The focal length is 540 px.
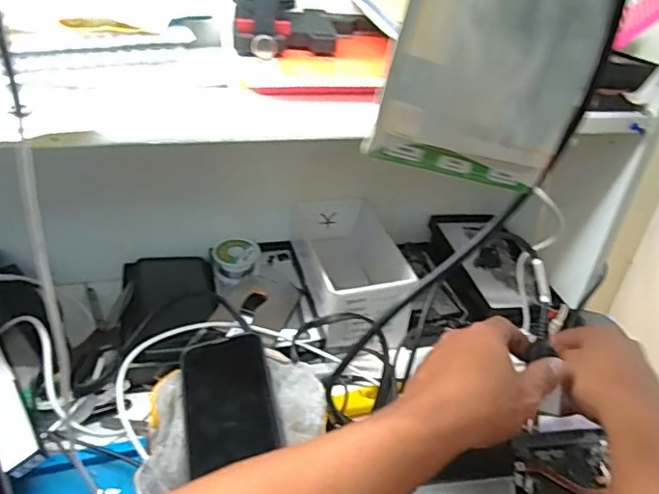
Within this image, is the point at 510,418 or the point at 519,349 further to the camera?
the point at 519,349

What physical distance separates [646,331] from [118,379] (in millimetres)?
1431

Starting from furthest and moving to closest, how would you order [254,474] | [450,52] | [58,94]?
[58,94] → [254,474] → [450,52]

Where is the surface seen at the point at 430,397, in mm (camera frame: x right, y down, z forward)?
(65, 96, 342)

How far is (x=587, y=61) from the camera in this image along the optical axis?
0.842 ft

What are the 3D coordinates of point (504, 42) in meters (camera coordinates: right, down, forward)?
(0.075, -0.088, 0.231)

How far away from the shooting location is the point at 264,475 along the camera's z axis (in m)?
0.280

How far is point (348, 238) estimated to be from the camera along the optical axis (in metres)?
0.687

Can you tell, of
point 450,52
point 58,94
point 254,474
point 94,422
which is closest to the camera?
point 450,52

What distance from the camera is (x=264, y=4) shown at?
16.80 inches

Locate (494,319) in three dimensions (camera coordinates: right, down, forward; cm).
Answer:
(13.3, 5.9, 43.2)

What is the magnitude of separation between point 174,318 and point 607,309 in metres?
1.336

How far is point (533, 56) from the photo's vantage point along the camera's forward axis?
241mm

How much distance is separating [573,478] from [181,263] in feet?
1.514

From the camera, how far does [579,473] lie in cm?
45.6

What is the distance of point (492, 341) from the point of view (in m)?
0.397

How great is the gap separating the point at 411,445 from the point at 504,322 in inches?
6.42

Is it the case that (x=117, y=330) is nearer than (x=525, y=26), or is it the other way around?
(x=525, y=26)

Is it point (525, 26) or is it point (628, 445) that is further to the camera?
point (628, 445)

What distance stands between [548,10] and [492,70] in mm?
35

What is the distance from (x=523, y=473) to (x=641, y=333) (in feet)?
3.989

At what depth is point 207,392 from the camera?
45.1 cm

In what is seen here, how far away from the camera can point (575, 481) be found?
0.449 meters
